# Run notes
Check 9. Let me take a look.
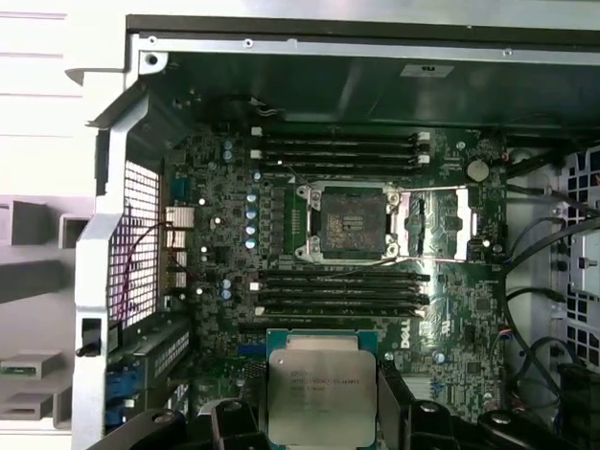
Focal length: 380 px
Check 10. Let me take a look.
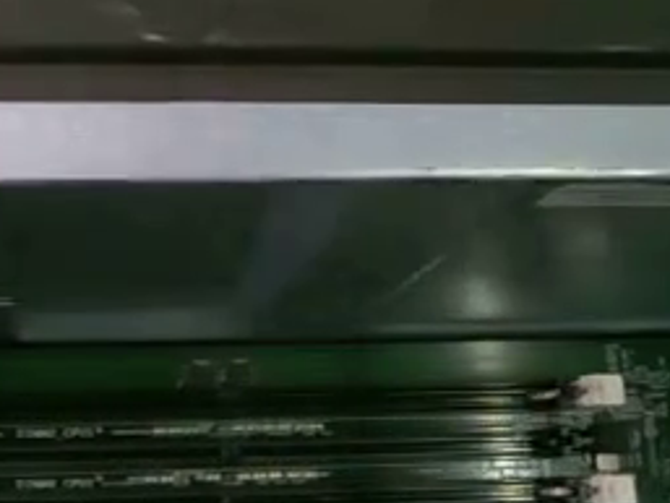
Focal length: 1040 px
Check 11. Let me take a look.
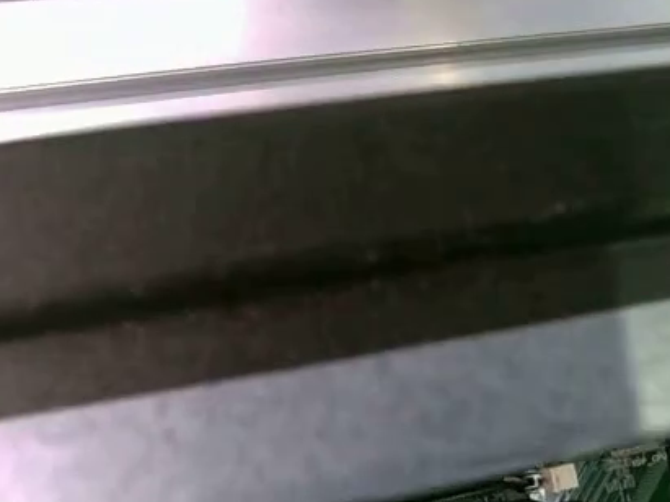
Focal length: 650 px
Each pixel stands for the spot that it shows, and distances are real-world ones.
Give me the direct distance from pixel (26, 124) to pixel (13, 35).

~30 millimeters

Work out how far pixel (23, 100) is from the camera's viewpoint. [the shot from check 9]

About 364 millimeters from the camera.

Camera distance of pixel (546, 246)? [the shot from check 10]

The camera is 165 millimeters from pixel (546, 246).

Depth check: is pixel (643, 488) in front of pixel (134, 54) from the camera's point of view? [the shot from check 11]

yes

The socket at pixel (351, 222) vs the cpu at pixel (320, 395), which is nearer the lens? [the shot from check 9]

That's the cpu.

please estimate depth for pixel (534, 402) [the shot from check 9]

I'd say 351 millimeters.

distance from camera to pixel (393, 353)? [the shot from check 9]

It's 344 millimeters away.

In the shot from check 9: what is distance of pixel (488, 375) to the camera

346 millimeters, roughly.

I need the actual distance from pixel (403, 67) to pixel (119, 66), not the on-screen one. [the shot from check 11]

Around 93 millimeters.

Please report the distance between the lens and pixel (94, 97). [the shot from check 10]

81 millimeters from the camera.

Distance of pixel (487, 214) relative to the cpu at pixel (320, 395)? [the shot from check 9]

272 millimeters

